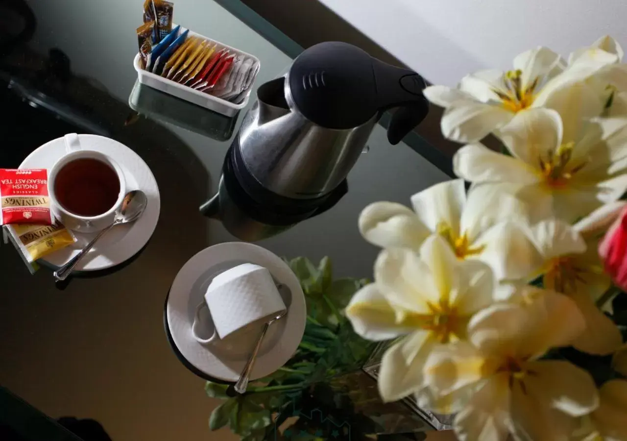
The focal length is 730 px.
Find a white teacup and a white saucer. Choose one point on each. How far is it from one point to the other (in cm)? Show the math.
White teacup: at (75, 217), depth ≈ 72.2 cm
White saucer: at (242, 344), depth ≈ 74.5 cm
Difference in the image plane ≈ 20.8 cm
Depth difference = 74.5 - 72.2 = 2.3 cm
Distance = √(difference in the image plane² + depth difference²) = √(20.8² + 2.3²) = 20.9 cm
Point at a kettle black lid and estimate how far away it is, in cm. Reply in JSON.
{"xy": [349, 86], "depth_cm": 68.4}
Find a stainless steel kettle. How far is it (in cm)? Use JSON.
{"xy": [312, 134], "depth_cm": 70.0}
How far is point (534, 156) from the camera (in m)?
0.489
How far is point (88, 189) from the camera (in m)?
0.762
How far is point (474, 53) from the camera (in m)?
0.955
